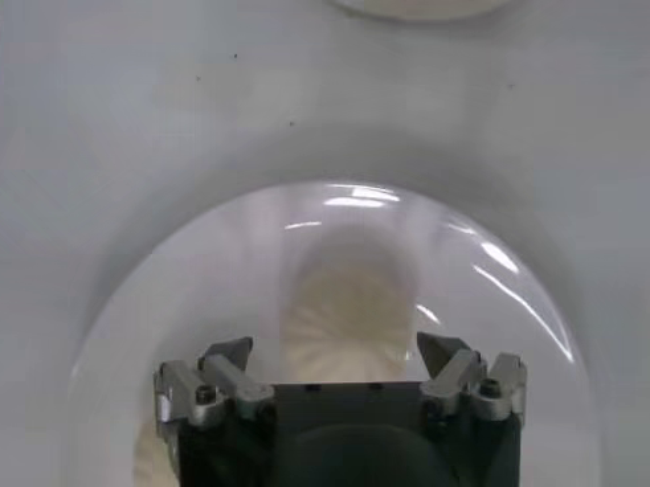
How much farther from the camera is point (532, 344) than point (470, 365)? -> Just about 9.8 cm.
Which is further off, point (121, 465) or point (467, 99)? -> Point (467, 99) is the farther one.
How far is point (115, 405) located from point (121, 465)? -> It's about 3.6 cm.
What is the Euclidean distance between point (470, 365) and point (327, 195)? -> About 13.2 cm.
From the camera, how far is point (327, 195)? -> Roughly 26.4 cm.
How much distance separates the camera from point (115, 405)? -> The depth is 25.4 cm.
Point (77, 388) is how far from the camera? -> Around 24.5 cm.
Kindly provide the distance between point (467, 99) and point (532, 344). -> Roughly 16.9 cm.
